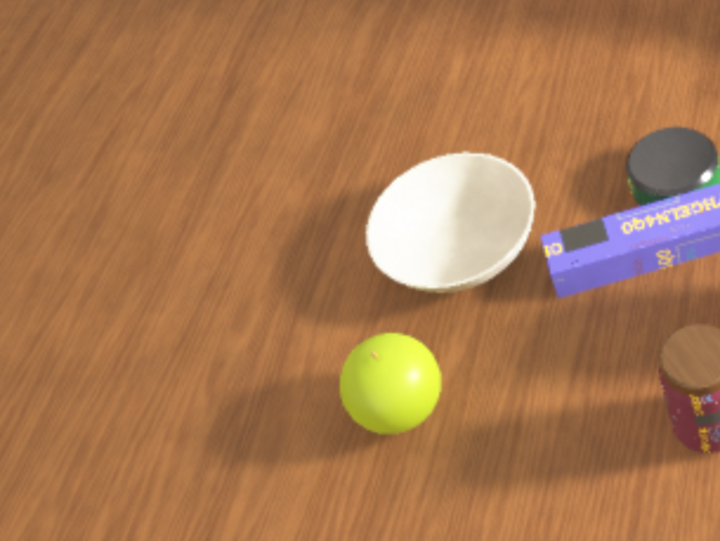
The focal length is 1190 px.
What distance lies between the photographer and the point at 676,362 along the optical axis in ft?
2.81

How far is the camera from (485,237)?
3.656 ft

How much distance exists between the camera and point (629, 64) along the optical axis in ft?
3.93

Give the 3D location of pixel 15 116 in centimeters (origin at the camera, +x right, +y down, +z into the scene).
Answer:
(-39.5, -18.0, 146.0)

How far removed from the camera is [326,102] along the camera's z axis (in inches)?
51.44

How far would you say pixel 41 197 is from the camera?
135.6cm

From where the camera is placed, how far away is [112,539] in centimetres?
105.2

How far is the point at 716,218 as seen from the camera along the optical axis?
1.00 m

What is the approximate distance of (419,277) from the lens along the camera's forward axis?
43.33 inches

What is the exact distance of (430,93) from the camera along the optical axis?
1.26m

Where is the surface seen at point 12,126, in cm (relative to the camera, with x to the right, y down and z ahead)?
(-39.4, -16.7, 145.0)

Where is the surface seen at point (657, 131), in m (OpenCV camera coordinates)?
(0.276, -0.129, 1.084)
